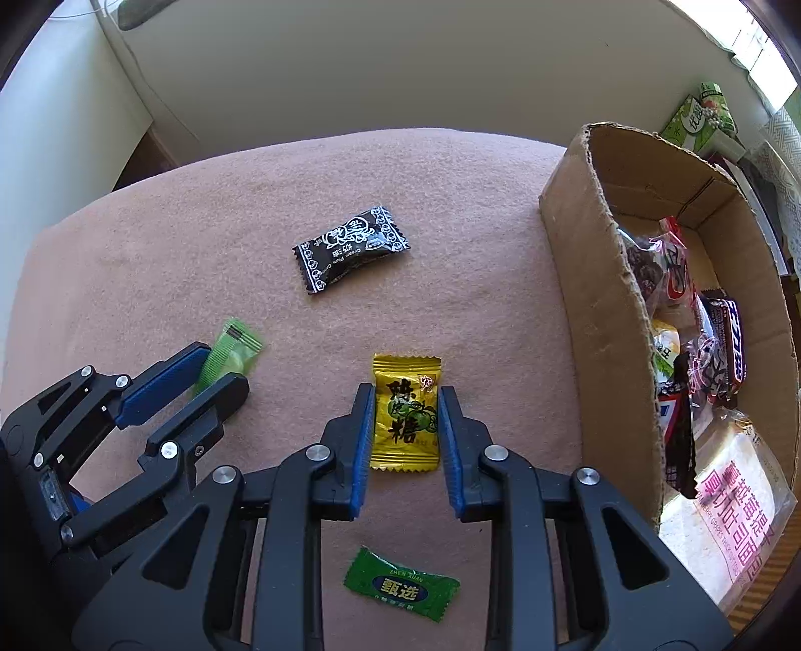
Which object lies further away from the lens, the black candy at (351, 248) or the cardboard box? The black candy
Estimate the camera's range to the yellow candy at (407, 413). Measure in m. ~0.112 meters
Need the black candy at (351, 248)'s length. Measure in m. ~0.051 meters
